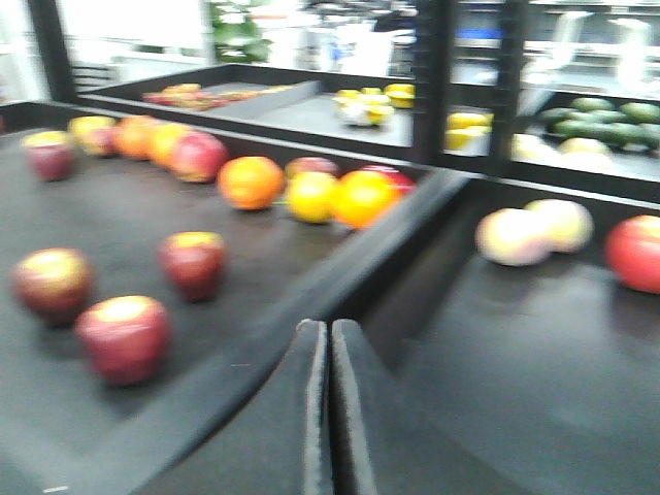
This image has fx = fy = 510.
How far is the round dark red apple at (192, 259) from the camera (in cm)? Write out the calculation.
True span ≈ 8.5 cm
Opposite edges: (192, 232), (192, 301)
Span in pixels = 301 - 232 = 69 px
Distance = focal length · true span / span in pixels = 510 · 8.5 / 69 = 62.8 cm
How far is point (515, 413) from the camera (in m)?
0.47
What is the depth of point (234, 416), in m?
0.38
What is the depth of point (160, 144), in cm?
105.8
